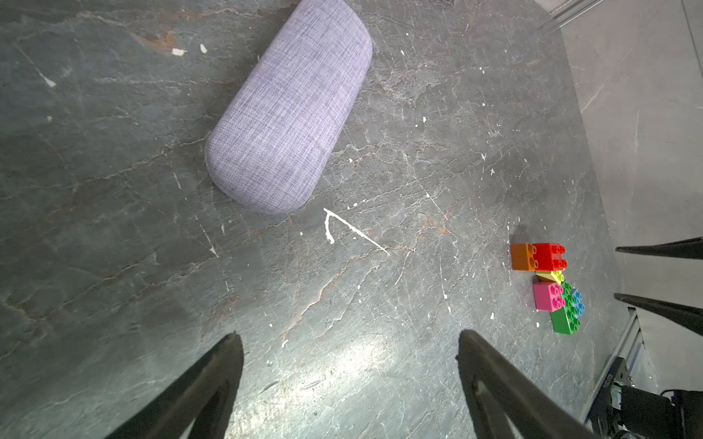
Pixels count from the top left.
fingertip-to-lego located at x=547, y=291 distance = 0.351 m
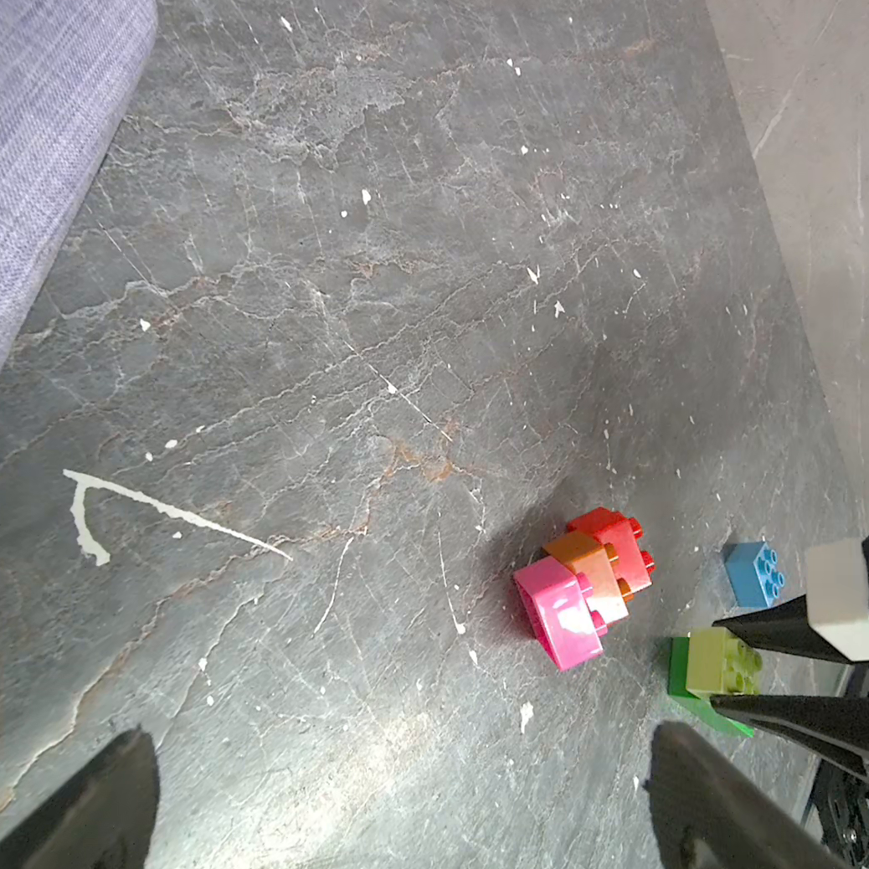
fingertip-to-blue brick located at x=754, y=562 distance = 0.371 m
